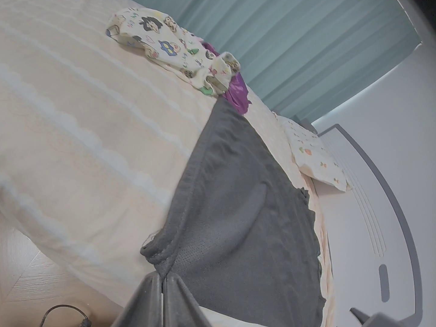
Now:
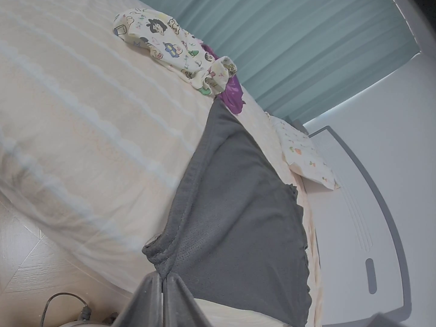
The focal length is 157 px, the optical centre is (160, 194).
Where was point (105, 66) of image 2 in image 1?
[92, 69]
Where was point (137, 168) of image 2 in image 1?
[121, 183]
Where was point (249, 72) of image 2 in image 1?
[253, 72]
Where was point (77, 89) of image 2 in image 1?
[57, 96]
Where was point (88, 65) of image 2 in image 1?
[73, 69]
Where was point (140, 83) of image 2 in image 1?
[131, 85]
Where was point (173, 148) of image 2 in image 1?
[167, 156]
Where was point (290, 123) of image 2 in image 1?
[298, 122]
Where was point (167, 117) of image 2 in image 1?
[162, 120]
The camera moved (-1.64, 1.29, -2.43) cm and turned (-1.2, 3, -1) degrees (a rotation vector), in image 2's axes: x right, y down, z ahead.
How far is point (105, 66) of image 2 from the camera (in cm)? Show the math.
In image 1: (92, 69)
Lens distortion: too large to triangulate
Depth by eye ≈ 18.0 cm
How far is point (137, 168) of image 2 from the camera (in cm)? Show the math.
In image 1: (121, 183)
Lens distortion: small
Without the rotation = (121, 183) rotated by (1.2, -3, 1) degrees = (112, 179)
Parallax in x = 112 - 137 = -25 px
Pixels from centre = 112 - 160 = -48 px
Depth = (focal length · move right - pixels from centre · move ahead) / parallax = (157 · (-1.64) - (-48) · (-2.43)) / (-25) = (-257.48 - 116.64) / (-25) = -374.12 / (-25) = 15.0 cm
